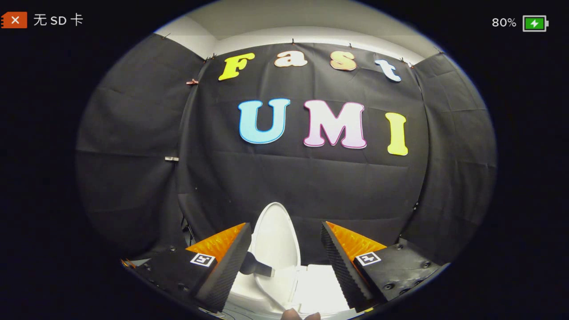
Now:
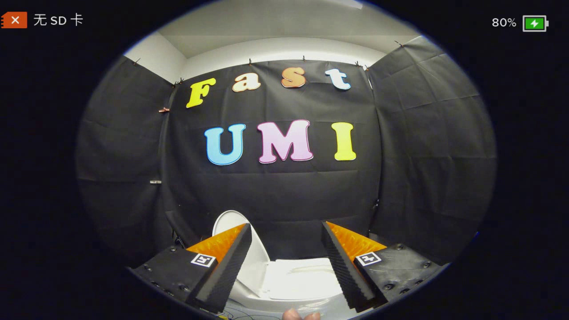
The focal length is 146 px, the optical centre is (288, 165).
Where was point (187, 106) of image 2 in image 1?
[220, 78]
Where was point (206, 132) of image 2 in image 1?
[241, 105]
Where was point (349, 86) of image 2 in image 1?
[399, 78]
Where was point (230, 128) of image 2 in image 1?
[271, 102]
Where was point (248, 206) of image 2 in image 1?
[282, 197]
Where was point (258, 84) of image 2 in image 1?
[304, 62]
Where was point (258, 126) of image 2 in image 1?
[306, 103]
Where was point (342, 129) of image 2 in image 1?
[396, 120]
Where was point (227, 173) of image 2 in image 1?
[262, 153]
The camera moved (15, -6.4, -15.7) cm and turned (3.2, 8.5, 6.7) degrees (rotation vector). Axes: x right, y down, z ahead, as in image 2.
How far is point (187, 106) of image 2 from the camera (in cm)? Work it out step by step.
Same point in image 1: (220, 78)
Lens distortion: too large to triangulate
Estimated depth ≈ 98.8 cm
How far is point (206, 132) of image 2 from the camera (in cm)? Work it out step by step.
Same point in image 1: (241, 105)
Lens distortion: too large to triangulate
Estimated depth ≈ 97.2 cm
